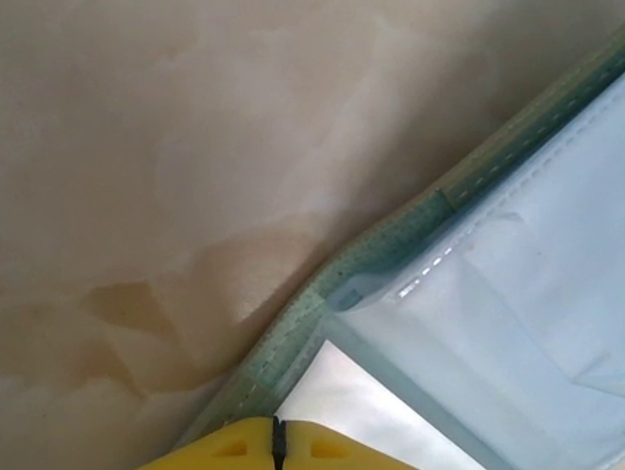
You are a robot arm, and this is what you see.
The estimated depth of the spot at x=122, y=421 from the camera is 9.0 cm.
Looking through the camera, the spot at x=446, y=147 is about 10.4 cm away.
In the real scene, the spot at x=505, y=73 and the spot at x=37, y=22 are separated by 7.8 cm, point to point.
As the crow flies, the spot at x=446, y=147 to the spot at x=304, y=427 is 5.4 cm.
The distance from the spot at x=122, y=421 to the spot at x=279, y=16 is 6.7 cm.
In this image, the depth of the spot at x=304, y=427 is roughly 8.7 cm.
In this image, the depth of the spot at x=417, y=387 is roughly 11.6 cm.
